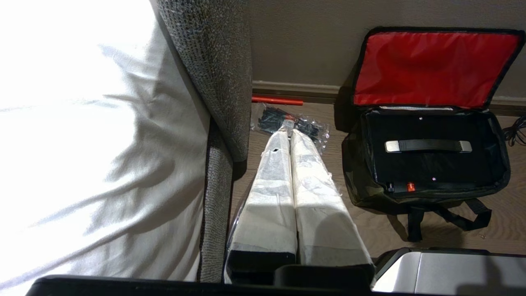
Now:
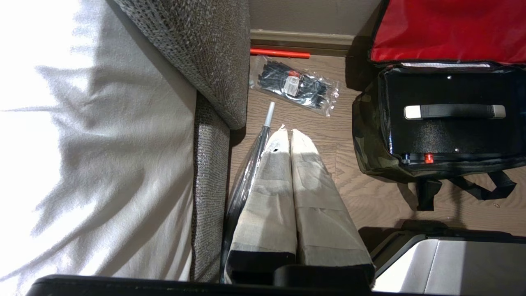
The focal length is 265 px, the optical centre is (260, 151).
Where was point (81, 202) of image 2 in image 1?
[141, 164]
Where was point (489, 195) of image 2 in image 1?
[472, 225]
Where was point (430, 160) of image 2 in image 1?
[412, 188]
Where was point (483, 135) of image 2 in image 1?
[455, 166]
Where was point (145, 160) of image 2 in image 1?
[176, 154]
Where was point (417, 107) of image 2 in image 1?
[396, 142]
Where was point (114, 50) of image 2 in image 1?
[167, 73]
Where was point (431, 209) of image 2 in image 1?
[420, 238]
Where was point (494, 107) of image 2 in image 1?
[461, 142]
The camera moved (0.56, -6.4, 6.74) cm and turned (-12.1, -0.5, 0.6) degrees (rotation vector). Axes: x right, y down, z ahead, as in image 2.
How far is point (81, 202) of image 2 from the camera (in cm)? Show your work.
Match in image 1: (141, 164)
Lens distortion: small
With the camera's turn undone = (141, 164) rotated by (12.1, 0.5, -0.6) degrees = (142, 109)
Shift in y = 109 - 202 = -93 px
Pixels from centre = 109 - 151 = -42 px
Depth = (focal length * move down - pixels from centre * move ahead) / shift = (265 * (-6.4) - (-42) * 6.74) / (-93) = (-1696 - (-283.08)) / (-93) = -1412.92 / (-93) = 15.2 cm
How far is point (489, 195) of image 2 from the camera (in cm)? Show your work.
Match in image 1: (472, 225)
Lens distortion: too large to triangulate
Depth by eye: about 62.5 cm
